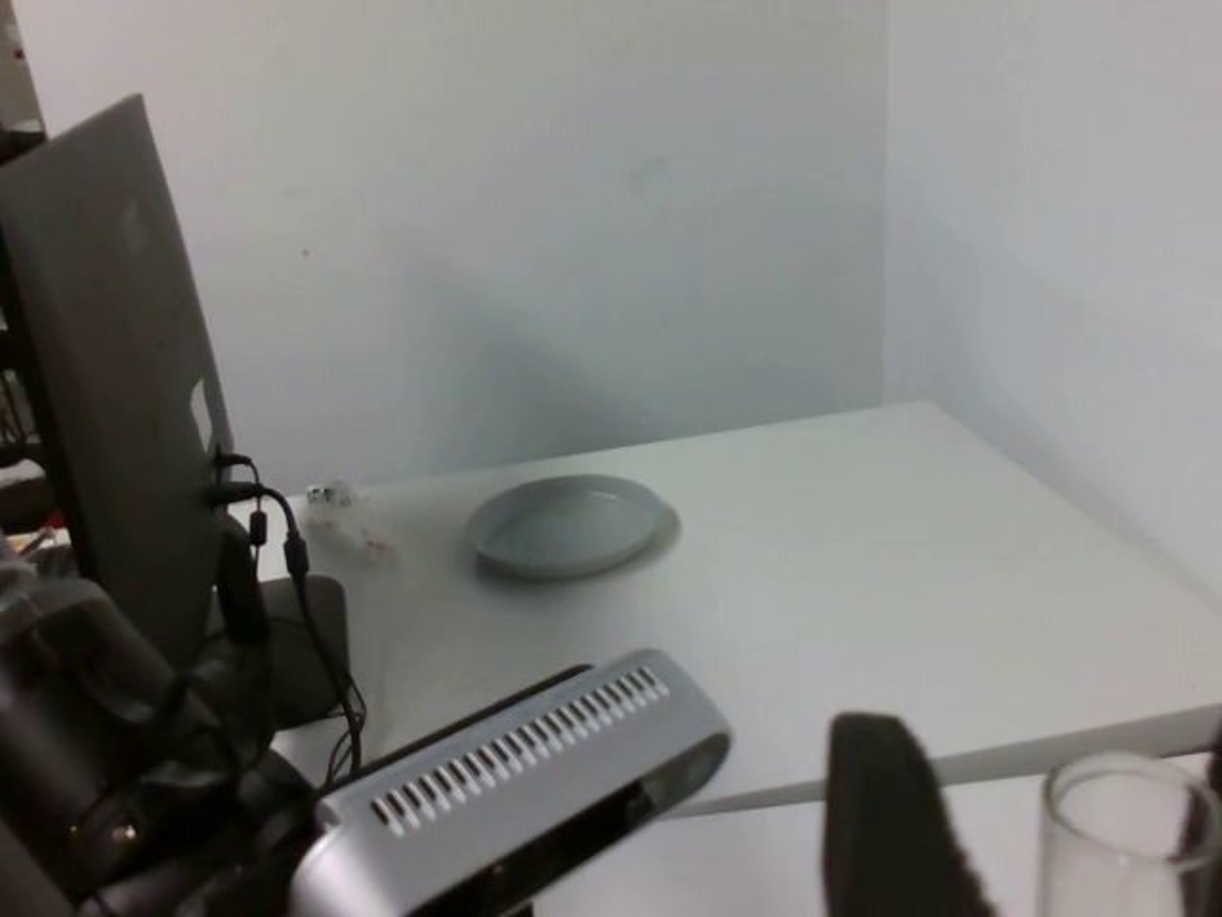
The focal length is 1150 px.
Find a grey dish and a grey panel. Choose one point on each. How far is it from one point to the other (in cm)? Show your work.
Grey dish: pixel (569, 526), depth ≈ 95.5 cm
Grey panel: pixel (115, 383), depth ≈ 58.3 cm
Difference across the image ≈ 23.7 cm
Depth difference = 95.5 − 58.3 = 37.2 cm
Distance = √(difference across the image² + depth difference²) = √(23.7² + 37.2²) = 44.1 cm
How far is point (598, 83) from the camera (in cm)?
107.8
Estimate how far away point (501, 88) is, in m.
1.073
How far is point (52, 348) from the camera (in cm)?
49.4
